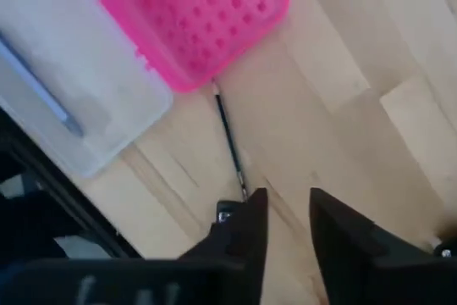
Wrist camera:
<question>need the TCP aimed at the grey pen @ [6, 51], camera frame up or down?</question>
<answer>up</answer>
<question>How deep is the grey pen @ [6, 51] relative to the fingertips, in the gripper's pointing direction? Roughly is fine.</question>
<answer>8 in</answer>
<question>What lateral offset do the fingertips have to make up to be aligned with the grey pen @ [6, 51]? Roughly is fine.</question>
<answer>11 in to the left</answer>
